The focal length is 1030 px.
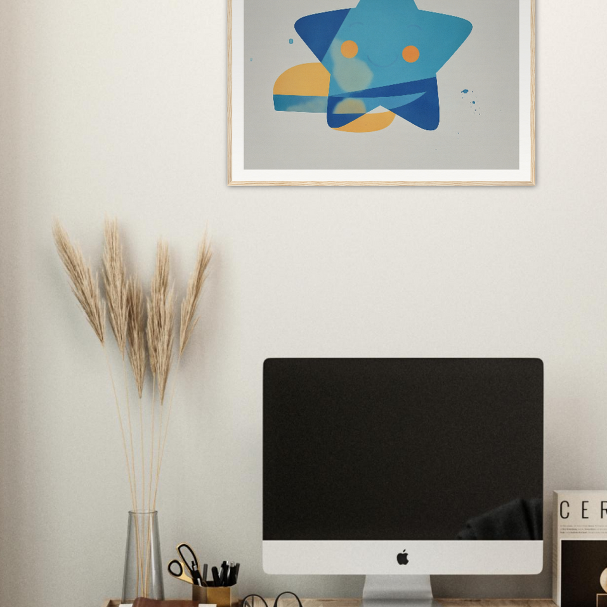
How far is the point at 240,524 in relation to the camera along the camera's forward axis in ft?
7.06

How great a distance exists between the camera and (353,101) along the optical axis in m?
2.18

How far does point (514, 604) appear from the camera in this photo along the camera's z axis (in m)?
2.09

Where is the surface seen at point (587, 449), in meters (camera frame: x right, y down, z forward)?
(0.60, 0.31, 2.18)

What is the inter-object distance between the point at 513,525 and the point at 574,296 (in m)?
0.51

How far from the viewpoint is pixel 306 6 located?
2184 mm

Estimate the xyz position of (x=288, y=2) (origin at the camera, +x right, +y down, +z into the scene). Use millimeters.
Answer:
(-33, -625, 2185)

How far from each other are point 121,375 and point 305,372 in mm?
422

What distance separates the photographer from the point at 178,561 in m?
2.05

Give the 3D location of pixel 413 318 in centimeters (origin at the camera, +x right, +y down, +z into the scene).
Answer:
(23, 3, 217)

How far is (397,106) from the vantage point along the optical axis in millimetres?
2182

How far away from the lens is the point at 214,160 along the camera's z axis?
2.17 meters

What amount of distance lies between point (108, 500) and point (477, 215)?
0.98 metres

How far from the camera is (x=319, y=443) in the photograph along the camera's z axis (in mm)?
1975

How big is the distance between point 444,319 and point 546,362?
235 millimetres

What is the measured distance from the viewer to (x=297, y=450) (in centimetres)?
197

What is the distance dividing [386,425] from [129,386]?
555 millimetres

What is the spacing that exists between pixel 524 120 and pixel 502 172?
0.12m
